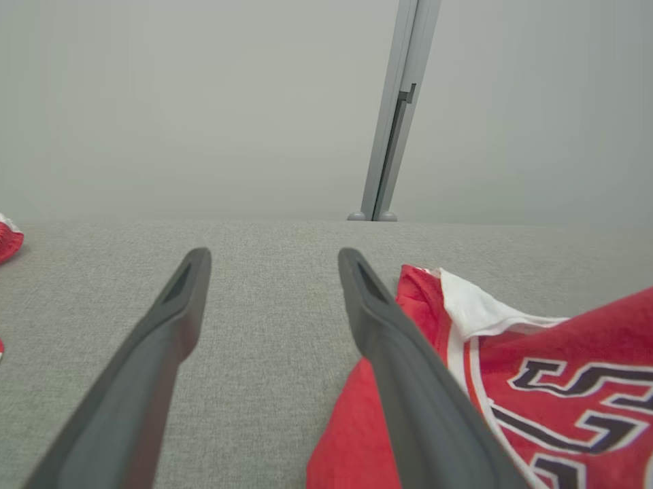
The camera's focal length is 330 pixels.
For this image, determine the depth of the surface at <458, 257>. Tell me briefly. Roughly 36.4 cm from the viewpoint.
From the camera, how far is the surface at <69, 56>? Tell me briefly. I'd say 49.3 cm.
camera to the surface at <258, 75> longer than camera to the surface at <353, 201>? Reply YES or NO. NO
The surface at <575, 304> is how far from the camera? Tell me briefly. 31.1 cm, roughly.
Does the surface at <282, 173> fall at a range of less than 100 cm from the camera? Reply YES or NO. YES
depth of the surface at <459, 139>
Tell me briefly. Looks like 67.9 cm.
How long would a straight line from the surface at <575, 304> to the surface at <282, 173> be? Tell me briefly. Close to 50.0 cm.
